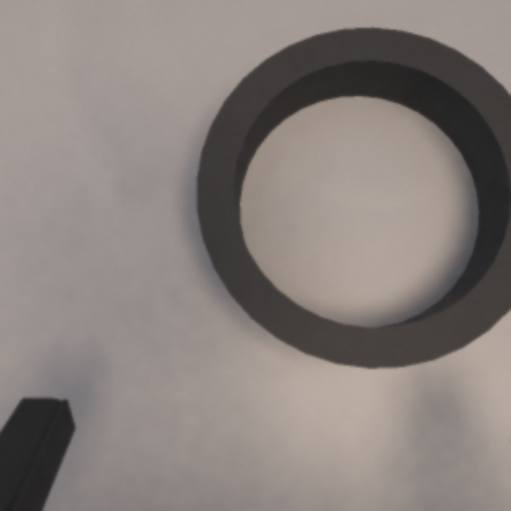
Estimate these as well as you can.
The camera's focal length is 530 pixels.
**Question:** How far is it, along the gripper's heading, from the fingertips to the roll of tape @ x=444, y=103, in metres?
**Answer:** ~0.080 m

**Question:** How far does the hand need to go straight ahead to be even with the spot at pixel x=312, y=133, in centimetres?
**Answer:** ~8.8 cm

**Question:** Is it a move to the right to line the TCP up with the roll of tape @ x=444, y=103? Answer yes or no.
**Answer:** yes

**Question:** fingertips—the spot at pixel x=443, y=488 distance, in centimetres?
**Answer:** ~6.7 cm

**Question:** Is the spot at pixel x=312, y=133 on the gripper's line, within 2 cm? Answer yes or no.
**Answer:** no

